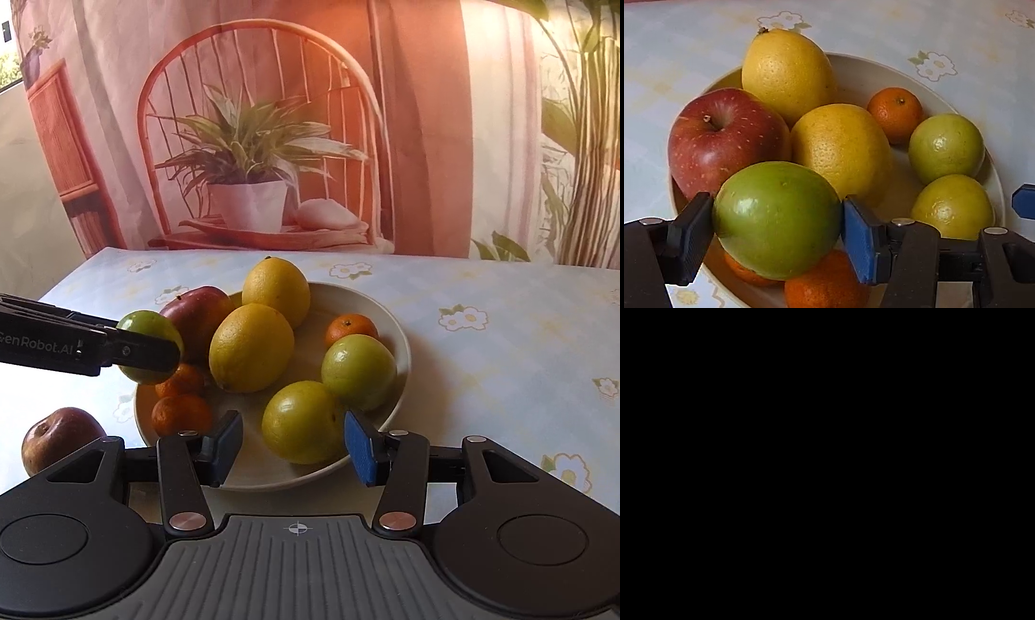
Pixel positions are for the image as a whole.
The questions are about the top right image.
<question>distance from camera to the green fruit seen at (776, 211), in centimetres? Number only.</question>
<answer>13.2</answer>
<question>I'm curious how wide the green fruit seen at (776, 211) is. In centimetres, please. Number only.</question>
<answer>4.2</answer>
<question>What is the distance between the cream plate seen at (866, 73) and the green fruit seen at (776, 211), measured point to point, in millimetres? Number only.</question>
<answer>182</answer>
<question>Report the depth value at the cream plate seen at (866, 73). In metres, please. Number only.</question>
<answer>0.294</answer>
